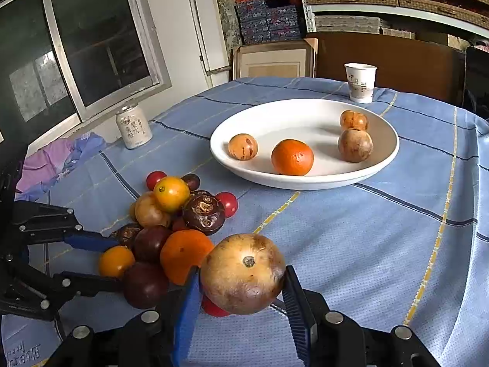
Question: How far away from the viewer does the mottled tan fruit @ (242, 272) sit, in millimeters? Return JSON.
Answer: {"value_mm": 108}

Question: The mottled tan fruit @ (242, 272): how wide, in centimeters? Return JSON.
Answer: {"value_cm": 3.9}

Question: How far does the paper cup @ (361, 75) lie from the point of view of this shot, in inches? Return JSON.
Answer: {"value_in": 15.8}

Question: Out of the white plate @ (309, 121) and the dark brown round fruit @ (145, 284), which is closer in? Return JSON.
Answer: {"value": "dark brown round fruit"}

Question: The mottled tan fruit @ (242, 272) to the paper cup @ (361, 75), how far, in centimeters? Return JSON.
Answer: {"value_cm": 49.7}

